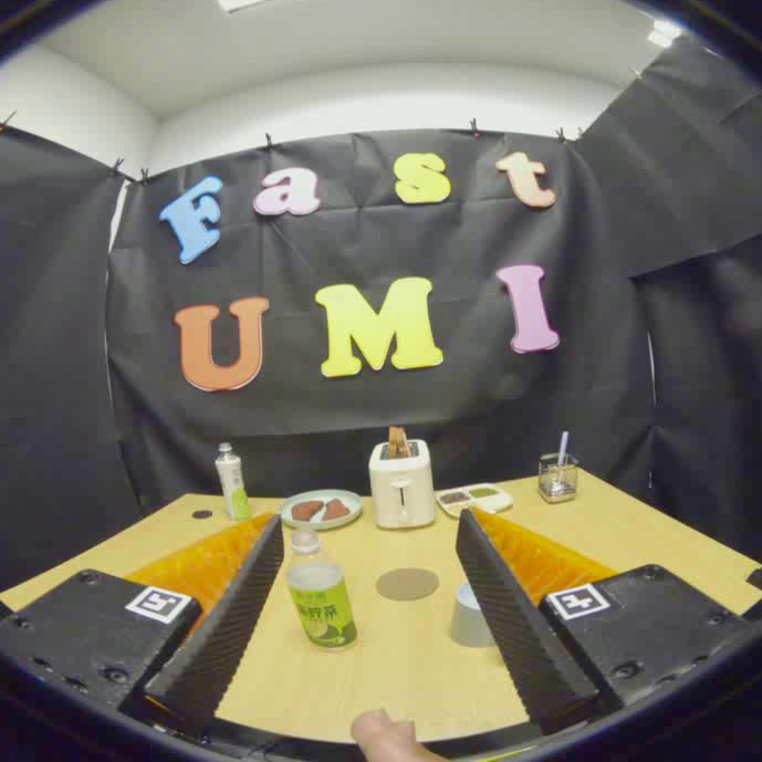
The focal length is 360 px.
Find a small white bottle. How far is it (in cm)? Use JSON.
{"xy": [227, 461], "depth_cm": 71.8}
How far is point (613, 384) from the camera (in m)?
0.980
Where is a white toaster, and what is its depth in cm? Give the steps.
Position in the image: (404, 505)
Endpoints: (371, 487), (432, 481)
Size in pixels = √((432 - 371)² + (487 - 481)²) = 61 px
Physical size ≈ 11.9 cm
Distance from the camera = focal length × physical size / size in pixels = 360 × 11.9 / 61 = 70.2 cm
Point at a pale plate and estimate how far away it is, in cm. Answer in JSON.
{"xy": [325, 494], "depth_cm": 83.4}
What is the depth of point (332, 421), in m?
0.969
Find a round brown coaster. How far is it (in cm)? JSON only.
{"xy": [409, 583], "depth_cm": 44.3}
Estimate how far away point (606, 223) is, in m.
1.027
